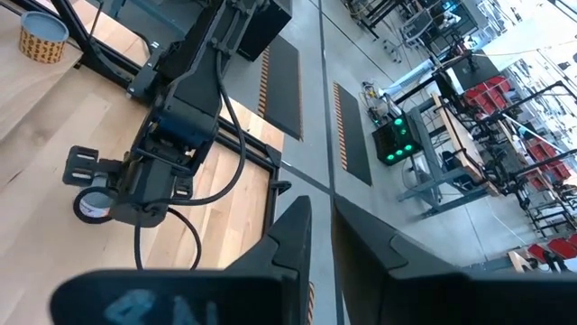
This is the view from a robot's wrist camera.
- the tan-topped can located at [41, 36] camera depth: 493 mm
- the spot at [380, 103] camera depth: 4621 mm
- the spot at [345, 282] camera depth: 85 mm
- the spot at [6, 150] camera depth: 471 mm
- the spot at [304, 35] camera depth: 4002 mm
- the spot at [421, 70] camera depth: 4461 mm
